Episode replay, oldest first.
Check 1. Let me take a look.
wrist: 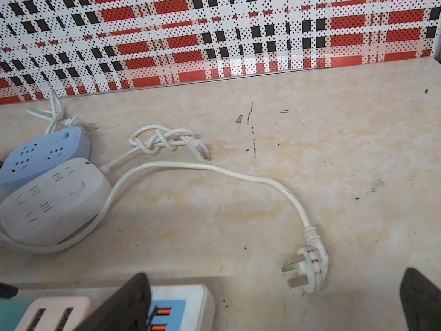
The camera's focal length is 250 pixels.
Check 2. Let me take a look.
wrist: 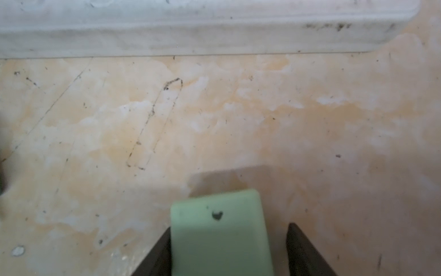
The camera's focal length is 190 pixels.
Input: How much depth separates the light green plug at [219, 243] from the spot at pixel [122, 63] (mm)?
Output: 51 mm.
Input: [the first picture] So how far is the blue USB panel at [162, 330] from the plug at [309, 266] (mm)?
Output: 114 mm.
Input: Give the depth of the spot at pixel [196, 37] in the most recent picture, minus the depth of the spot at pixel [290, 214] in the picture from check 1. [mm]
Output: -163 mm.
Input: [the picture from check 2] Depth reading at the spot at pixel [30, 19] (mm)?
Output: 106 mm.
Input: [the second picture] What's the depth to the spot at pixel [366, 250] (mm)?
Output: 93 mm.
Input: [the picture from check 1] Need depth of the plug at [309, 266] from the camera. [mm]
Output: 197 mm.
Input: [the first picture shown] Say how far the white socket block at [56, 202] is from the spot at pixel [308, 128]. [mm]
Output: 324 mm.
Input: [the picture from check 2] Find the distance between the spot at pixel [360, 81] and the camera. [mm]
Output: 107 mm.
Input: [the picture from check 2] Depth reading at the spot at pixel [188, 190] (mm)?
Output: 109 mm.
